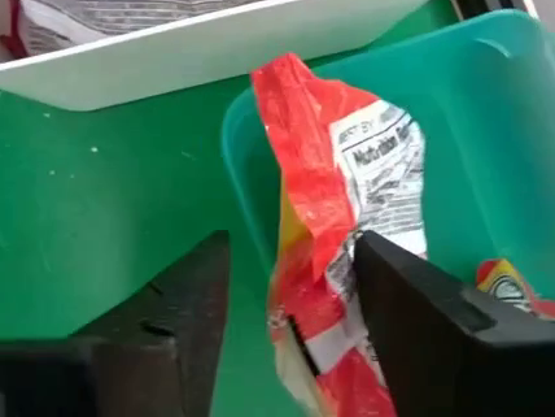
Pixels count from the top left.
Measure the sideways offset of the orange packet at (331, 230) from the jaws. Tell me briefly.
Something like 0.5 cm to the right.
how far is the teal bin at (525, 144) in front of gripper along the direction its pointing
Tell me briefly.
Looks like 8.2 cm.
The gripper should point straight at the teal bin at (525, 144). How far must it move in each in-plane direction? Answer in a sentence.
Go 10.5 cm to the right and 0.7 cm up.
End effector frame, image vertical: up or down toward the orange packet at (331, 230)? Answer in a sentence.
Go up to aim at the orange packet at (331, 230).
